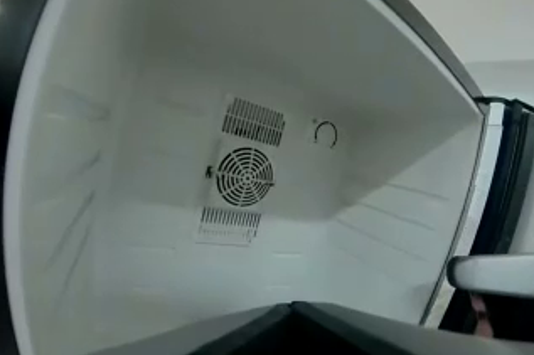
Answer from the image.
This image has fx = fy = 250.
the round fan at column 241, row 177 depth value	356 mm
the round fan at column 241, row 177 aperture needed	82 mm
